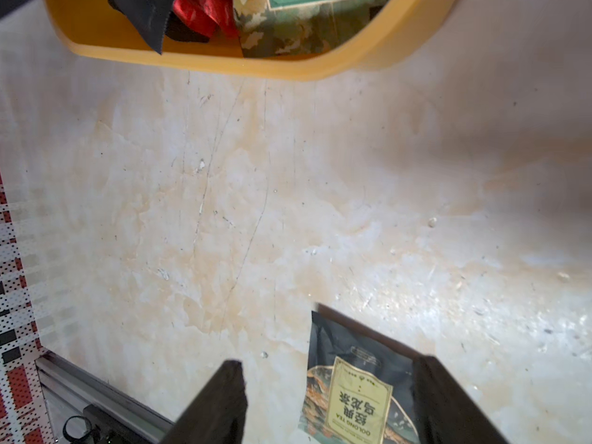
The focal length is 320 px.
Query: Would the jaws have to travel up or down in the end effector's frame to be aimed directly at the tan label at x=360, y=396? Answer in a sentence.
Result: In the gripper frame, the vertical direction toward the tan label at x=360, y=396 is down.
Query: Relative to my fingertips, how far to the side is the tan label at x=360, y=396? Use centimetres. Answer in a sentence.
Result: Measured sideways from the fingers, the position of the tan label at x=360, y=396 is 2.1 cm to the right.
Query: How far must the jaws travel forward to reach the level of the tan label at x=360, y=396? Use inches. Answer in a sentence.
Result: The approach-axis offset between the TCP and the tan label at x=360, y=396 is 2.5 in.
